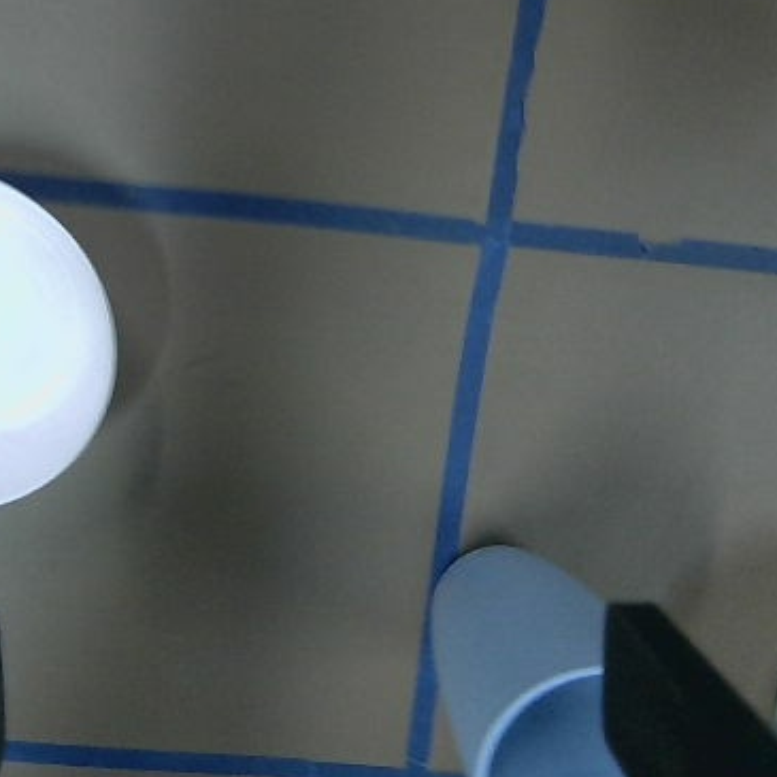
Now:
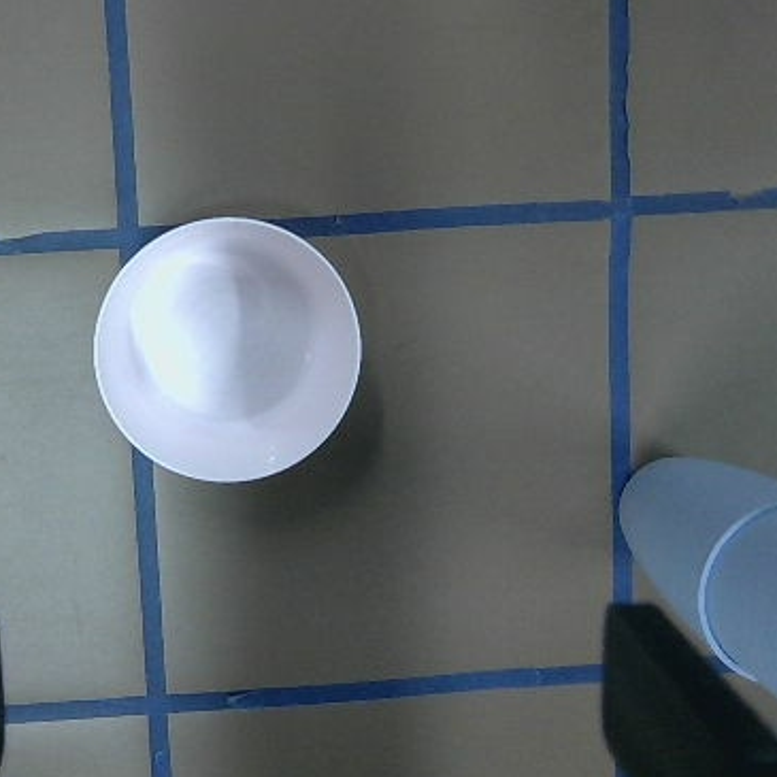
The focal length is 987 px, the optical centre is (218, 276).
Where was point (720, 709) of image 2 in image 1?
on the gripper
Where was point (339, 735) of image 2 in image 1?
out of view
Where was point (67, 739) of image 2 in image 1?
out of view
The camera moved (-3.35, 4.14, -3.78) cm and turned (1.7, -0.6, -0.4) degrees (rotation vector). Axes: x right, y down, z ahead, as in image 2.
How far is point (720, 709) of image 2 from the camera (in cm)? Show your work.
In image 1: it moves with the camera, so can't triangulate
Depth ≈ 11.5 cm
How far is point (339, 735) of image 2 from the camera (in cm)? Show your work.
In image 1: out of view, so can't triangulate
Depth ≈ 50.5 cm
